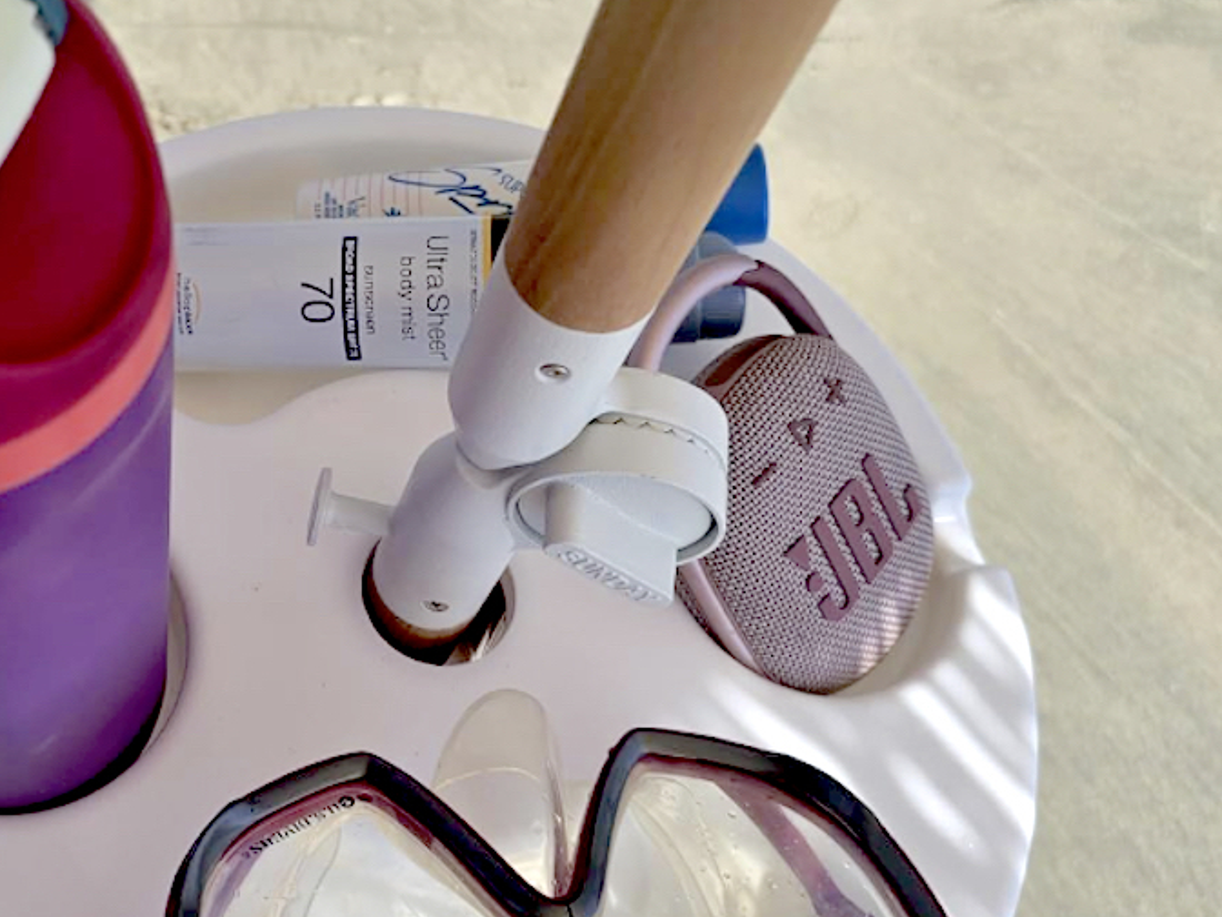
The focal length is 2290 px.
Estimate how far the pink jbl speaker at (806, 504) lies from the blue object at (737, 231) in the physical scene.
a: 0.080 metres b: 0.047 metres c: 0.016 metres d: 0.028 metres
a: 0.080 metres
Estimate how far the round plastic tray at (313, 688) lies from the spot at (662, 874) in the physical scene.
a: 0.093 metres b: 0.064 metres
a: 0.093 metres
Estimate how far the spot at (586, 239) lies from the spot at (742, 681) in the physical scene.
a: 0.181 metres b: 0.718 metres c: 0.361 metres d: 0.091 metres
a: 0.181 metres
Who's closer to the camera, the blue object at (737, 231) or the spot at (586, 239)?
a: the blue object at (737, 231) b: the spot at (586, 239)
b: the spot at (586, 239)
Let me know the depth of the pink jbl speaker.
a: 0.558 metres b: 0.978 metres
a: 0.558 metres
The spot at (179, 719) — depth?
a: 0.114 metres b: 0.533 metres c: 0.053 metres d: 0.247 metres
b: 0.533 metres
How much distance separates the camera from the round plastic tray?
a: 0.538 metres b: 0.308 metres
a: 0.538 metres
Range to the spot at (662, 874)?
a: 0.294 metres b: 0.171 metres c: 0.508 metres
c: 0.508 metres
